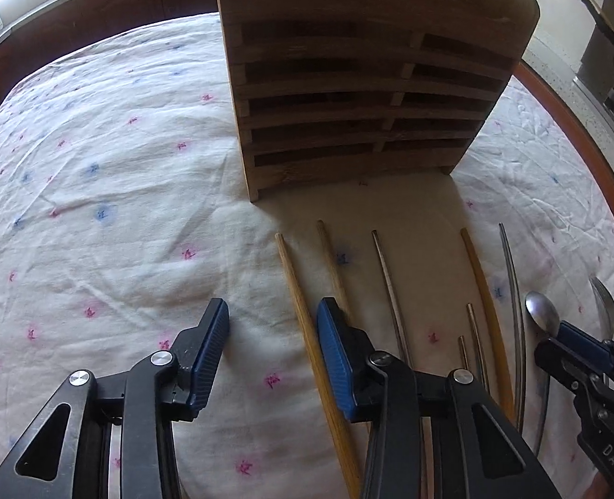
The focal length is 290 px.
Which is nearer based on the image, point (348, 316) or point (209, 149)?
point (348, 316)

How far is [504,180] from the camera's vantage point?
0.183 m

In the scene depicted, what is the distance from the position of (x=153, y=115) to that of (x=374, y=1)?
0.174 meters

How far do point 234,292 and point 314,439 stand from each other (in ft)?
0.250

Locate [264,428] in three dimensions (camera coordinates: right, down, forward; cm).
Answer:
(-1.5, 7.5, 10.2)

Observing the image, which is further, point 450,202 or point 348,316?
point 450,202

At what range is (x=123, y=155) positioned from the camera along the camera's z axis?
6.00 inches

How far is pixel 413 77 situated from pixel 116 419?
163 mm

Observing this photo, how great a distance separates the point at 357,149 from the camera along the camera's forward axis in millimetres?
138

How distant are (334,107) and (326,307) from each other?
0.082m

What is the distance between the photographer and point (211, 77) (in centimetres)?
19.6

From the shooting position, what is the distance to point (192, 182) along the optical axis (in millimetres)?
149

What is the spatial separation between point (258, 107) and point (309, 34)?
1.38 inches

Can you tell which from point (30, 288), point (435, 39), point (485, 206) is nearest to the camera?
point (435, 39)

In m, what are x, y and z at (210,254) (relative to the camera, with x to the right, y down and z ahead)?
(-0.046, 0.003, 0.132)

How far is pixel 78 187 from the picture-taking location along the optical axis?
0.454 ft

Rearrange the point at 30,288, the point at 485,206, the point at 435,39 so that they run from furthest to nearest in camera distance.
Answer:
the point at 485,206 → the point at 30,288 → the point at 435,39

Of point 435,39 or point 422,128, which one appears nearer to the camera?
point 435,39

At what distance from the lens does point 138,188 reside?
143 millimetres

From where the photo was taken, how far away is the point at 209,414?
0.101 m

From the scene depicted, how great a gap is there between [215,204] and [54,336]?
11.6 centimetres

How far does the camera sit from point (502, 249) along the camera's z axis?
15.4 cm

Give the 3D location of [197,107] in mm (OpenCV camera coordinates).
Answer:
(-77, -103, 178)
